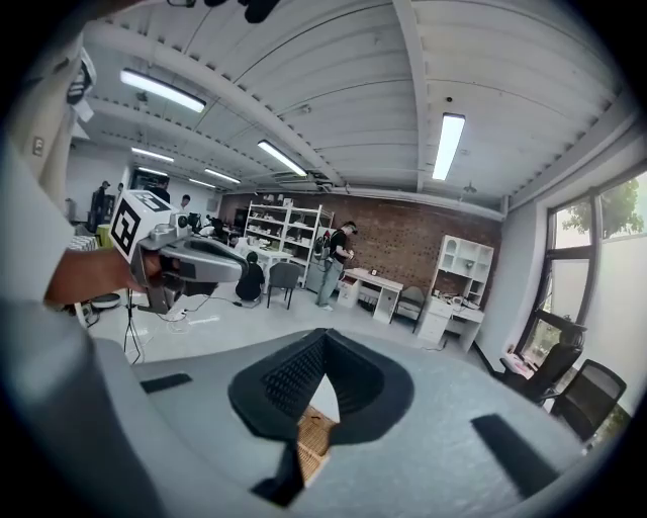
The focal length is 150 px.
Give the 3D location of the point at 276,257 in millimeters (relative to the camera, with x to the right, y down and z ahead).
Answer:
(-872, -1, 2702)

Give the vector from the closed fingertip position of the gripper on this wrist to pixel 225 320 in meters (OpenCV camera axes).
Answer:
(-1.225, 0.729, 1.541)

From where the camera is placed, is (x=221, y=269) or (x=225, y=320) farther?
(x=225, y=320)

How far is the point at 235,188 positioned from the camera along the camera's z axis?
16.631 feet

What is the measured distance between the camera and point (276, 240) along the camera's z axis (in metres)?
4.23

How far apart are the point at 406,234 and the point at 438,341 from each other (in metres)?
2.10

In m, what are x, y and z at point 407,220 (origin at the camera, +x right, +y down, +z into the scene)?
(1.728, -0.780, 2.926)

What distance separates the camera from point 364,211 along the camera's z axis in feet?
11.17

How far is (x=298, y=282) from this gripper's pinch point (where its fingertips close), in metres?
3.69

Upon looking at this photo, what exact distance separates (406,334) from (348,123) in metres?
3.33

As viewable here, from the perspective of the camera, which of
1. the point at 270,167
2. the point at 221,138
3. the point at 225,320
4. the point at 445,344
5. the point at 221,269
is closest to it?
the point at 221,269

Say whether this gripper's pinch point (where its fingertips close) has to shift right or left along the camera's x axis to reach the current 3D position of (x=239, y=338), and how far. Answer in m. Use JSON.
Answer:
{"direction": "left", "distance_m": 0.923}

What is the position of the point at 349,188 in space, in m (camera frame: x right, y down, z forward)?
(0.536, -1.509, 3.182)

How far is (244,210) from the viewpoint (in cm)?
504.9

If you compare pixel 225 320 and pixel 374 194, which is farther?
pixel 374 194

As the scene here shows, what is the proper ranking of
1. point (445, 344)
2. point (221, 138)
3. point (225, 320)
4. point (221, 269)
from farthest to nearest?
point (221, 138) > point (445, 344) > point (225, 320) > point (221, 269)

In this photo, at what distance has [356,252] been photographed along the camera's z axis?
136.99 inches

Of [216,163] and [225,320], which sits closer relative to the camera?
[225,320]

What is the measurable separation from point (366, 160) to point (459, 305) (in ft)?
9.60

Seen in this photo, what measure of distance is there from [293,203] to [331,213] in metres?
1.25

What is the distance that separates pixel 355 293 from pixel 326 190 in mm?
2543

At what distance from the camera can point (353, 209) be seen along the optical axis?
3.54 metres

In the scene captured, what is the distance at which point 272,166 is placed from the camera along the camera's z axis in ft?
11.80

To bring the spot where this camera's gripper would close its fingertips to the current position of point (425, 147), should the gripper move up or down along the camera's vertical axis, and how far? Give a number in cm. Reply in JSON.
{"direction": "up", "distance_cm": 144.2}

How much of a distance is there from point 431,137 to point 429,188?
1.53 metres

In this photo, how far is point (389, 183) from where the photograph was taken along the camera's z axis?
3096 mm

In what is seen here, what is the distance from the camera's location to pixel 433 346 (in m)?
1.94
